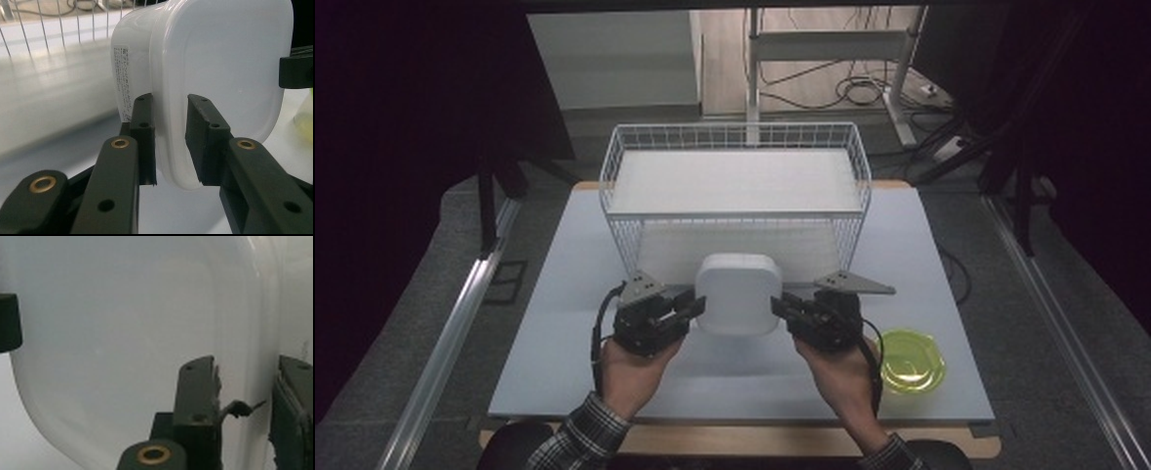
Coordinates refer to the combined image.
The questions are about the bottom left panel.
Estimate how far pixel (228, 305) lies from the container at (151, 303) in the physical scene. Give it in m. ~0.04 m
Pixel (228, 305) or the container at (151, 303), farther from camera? the container at (151, 303)
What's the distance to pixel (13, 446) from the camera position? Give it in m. ~0.33 m
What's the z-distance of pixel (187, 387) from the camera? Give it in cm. ~9 cm
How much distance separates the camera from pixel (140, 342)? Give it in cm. ~14 cm
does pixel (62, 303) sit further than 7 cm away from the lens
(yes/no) yes
